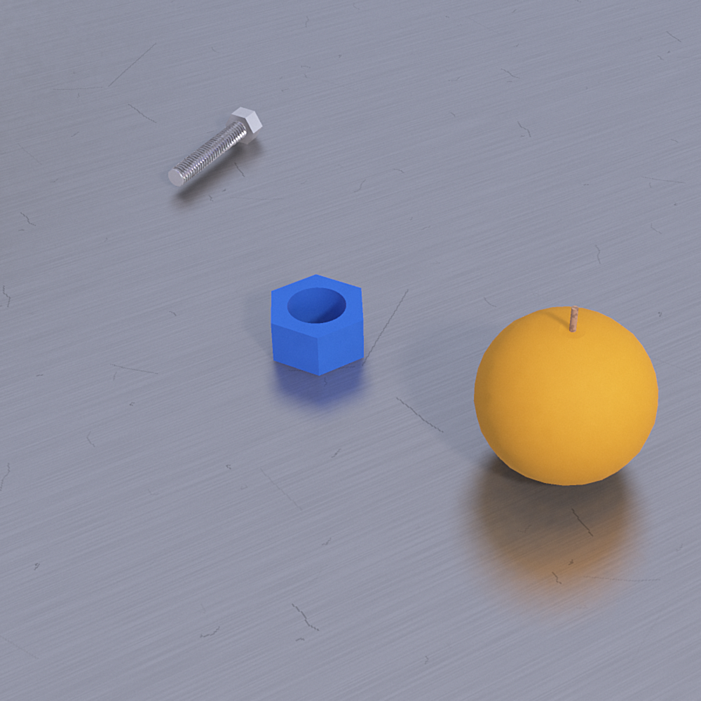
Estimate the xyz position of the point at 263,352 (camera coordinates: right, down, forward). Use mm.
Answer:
(-37, 1, 571)

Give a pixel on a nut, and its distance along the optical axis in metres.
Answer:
[319,339], 0.546 metres

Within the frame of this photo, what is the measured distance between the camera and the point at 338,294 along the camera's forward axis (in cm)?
57.0

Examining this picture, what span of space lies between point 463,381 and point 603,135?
216 millimetres

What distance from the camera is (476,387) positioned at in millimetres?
496

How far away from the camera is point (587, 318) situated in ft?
1.594

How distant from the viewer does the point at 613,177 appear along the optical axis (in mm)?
673

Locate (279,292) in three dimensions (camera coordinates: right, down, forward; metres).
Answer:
(-0.030, -0.025, 0.569)

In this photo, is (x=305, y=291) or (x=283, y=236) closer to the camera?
(x=305, y=291)

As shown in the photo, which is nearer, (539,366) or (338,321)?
(539,366)

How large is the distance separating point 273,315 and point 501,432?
12.4cm

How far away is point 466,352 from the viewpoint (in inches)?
22.39

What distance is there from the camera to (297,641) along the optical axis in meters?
0.451

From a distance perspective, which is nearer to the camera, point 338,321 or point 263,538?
point 263,538

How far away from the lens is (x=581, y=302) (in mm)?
594

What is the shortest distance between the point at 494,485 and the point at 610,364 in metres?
0.070

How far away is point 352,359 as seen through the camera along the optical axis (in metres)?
0.564

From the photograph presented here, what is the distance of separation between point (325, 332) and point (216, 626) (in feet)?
0.462
